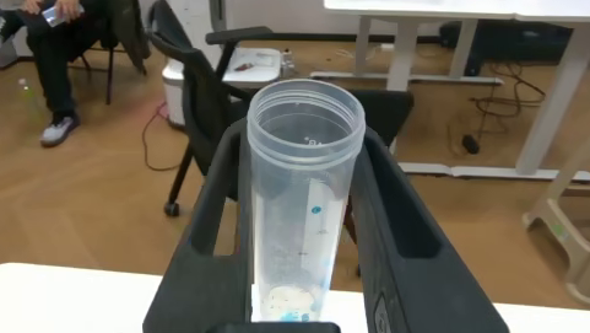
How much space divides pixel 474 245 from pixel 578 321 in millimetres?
1101

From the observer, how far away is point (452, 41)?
2922mm

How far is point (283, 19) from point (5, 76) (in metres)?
1.991

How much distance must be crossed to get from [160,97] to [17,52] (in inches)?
51.73

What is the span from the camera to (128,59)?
2666mm

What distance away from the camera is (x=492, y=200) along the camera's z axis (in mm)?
1630

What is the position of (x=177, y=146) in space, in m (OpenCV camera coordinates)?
(-0.566, -0.094, 1.860)

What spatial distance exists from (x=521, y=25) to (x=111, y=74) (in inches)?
106.21

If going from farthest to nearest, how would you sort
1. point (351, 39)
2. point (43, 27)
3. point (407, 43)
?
point (351, 39) → point (43, 27) → point (407, 43)

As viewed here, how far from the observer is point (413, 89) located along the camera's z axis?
7.935ft

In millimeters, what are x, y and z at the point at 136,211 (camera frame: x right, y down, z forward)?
(-612, 175, 1494)

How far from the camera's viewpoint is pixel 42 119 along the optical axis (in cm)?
200.0

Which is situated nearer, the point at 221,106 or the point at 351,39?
the point at 221,106

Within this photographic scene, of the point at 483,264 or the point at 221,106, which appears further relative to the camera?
the point at 483,264

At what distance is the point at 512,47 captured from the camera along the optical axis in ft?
9.013

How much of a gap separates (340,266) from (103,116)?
4.939 ft

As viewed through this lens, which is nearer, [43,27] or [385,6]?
[385,6]

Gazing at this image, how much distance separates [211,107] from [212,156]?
0.148m

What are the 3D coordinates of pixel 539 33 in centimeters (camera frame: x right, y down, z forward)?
(164.4, -89.9, 276.0)

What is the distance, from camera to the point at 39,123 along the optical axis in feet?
6.486

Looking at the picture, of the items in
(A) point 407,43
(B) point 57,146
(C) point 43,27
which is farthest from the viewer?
(B) point 57,146

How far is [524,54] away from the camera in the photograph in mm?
2787

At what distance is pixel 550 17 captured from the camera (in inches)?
49.15
